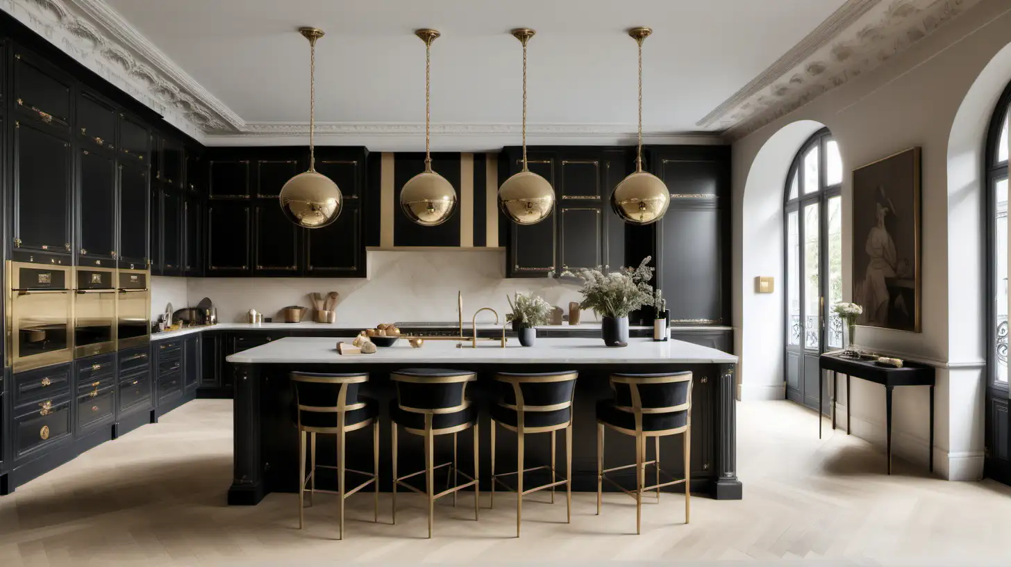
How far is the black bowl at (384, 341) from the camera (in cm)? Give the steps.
Edge pixels: (369, 339), (398, 339)
Real size ≈ 17.8 cm
Size in pixels = 398 - 369 = 29 px
Focal length ≈ 570 px
Distance from the camera = focal length * real size / size in pixels = 570 * 17.8 / 29 = 349.9 cm
